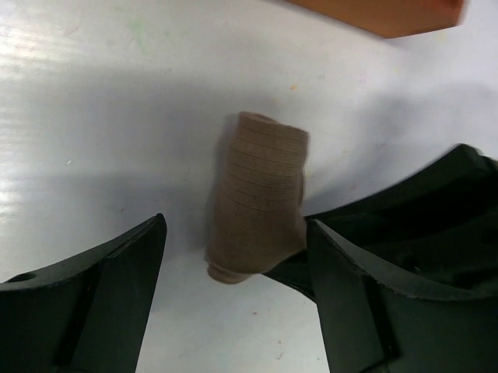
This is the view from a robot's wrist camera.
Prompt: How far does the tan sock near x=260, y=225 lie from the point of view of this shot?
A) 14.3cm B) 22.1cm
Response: A

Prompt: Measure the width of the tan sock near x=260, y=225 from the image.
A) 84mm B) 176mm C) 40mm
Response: C

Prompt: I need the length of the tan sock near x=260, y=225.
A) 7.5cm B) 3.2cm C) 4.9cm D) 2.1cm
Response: A

